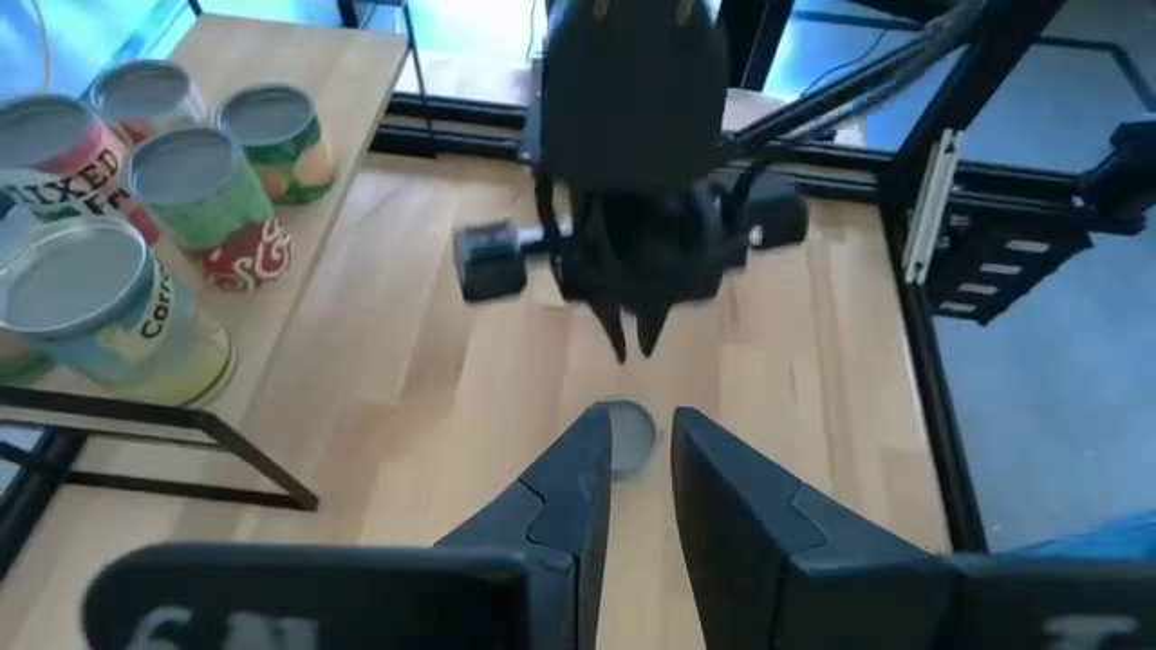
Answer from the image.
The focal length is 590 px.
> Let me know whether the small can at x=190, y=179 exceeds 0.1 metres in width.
nope
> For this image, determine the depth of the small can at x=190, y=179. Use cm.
33.5 centimetres
